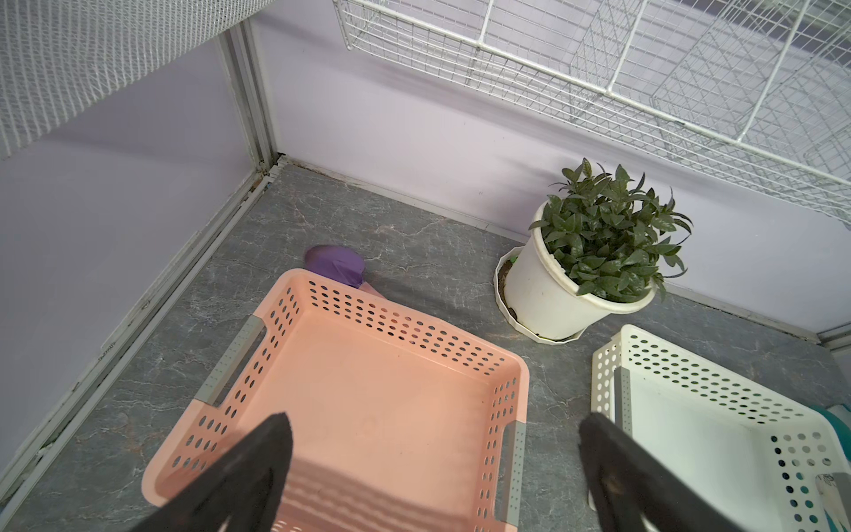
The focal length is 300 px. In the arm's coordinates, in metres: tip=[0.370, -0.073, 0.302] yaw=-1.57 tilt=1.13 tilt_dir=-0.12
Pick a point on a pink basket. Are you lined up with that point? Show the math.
Pink basket: at (400, 396)
Going straight down, the gripper lands at: (366, 481)
Offset right in the image ≈ 0.032 m
Offset up in the image ≈ 0.082 m
Image right, in the arm's axes = (cos(yaw), sin(yaw)) = (cos(-1.57), sin(-1.57)) = (0.001, -1.000)
Image up, in the arm's axes = (-sin(yaw), cos(yaw)) = (1.000, 0.001)
Move = offset right × image right + offset up × image up = 0.032 × (0.001, -1.000) + 0.082 × (1.000, 0.001) = (0.082, -0.032) m
Goal = tip + move = (0.370, -0.073) + (0.082, -0.032) = (0.452, -0.105) m
Distance to move = √(0.082² + (-0.032)²) = 0.088 m
Lined up (within 0.02 m)? 0.088 ≥ 0.02, so no
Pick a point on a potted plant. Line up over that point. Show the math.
Potted plant: at (583, 274)
Going straight down, the gripper lands at: (366, 481)
Offset right in the image ≈ 0.206 m
Offset up in the image ≈ 0.173 m
Image right, in the arm's axes = (cos(yaw), sin(yaw)) = (cos(-1.57), sin(-1.57)) = (0.001, -1.000)
Image up, in the arm's axes = (-sin(yaw), cos(yaw)) = (1.000, 0.001)
Move = offset right × image right + offset up × image up = 0.206 × (0.001, -1.000) + 0.173 × (1.000, 0.001) = (0.173, -0.206) m
Goal = tip + move = (0.370, -0.073) + (0.173, -0.206) = (0.543, -0.279) m
Distance to move = √(0.173² + (-0.206)²) = 0.269 m
Lined up before the move (within 0.02 m)? 0.269 ≥ 0.02, so no
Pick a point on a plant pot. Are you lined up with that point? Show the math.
Plant pot: at (554, 313)
Going straight down, the gripper lands at: (366, 481)
Offset right in the image ≈ 0.219 m
Offset up in the image ≈ 0.170 m
Image right, in the arm's axes = (cos(yaw), sin(yaw)) = (cos(-1.57), sin(-1.57)) = (0.001, -1.000)
Image up, in the arm's axes = (-sin(yaw), cos(yaw)) = (1.000, 0.001)
Move = offset right × image right + offset up × image up = 0.219 × (0.001, -1.000) + 0.170 × (1.000, 0.001) = (0.170, -0.219) m
Goal = tip + move = (0.370, -0.073) + (0.170, -0.219) = (0.540, -0.292) m
Distance to move = √(0.170² + (-0.219)²) = 0.277 m
Lined up (within 0.02 m)? 0.277 ≥ 0.02, so no
